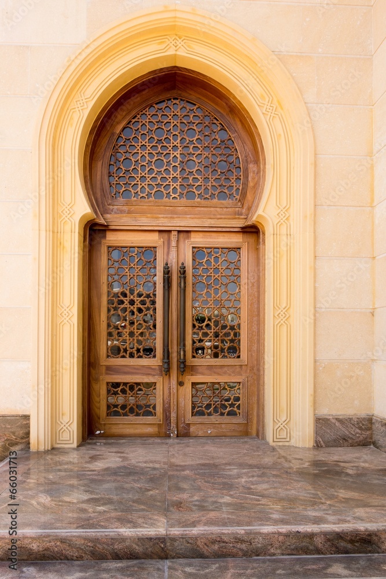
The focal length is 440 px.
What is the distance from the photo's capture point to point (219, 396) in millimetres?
5172

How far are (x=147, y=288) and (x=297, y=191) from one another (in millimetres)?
2017

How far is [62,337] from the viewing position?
4715 mm

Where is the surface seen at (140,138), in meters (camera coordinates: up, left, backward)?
(1.79, 0.63, -5.18)

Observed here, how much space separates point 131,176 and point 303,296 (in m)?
2.44

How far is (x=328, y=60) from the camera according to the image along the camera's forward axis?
4.83 meters

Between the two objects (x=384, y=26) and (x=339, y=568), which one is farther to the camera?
(x=384, y=26)

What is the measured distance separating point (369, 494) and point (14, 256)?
159 inches

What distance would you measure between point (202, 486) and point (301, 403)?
159cm

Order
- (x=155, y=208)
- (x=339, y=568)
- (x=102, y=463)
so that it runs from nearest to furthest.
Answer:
(x=339, y=568), (x=102, y=463), (x=155, y=208)

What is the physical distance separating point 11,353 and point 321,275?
3445 millimetres

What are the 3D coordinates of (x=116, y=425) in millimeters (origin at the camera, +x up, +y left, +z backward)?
(-1587, 890, -5078)

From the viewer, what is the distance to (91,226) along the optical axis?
5074 mm

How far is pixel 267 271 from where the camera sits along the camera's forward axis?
493 cm

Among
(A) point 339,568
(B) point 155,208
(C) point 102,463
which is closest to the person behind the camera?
(A) point 339,568

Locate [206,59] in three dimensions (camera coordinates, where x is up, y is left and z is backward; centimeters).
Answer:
(256, -15, -485)

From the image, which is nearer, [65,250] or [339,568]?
[339,568]

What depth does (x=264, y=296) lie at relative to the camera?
506cm

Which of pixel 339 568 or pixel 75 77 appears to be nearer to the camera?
pixel 339 568

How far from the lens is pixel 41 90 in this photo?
468 centimetres

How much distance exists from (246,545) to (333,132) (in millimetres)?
4129

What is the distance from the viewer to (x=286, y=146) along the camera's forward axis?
15.9 ft

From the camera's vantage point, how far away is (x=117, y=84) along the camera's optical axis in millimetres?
4914
